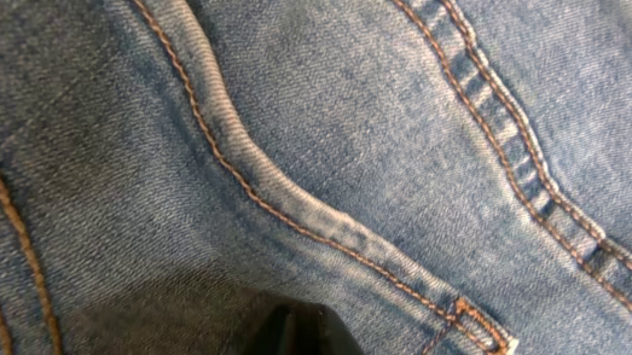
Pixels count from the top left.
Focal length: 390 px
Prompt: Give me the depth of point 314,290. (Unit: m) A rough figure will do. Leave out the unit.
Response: 0.08

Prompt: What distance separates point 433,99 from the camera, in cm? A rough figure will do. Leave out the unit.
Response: 9

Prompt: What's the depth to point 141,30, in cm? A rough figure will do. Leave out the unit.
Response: 8

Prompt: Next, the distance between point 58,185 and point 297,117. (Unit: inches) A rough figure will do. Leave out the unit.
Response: 2

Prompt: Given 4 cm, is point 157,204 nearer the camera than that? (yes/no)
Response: no

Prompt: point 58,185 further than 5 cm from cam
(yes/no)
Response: yes

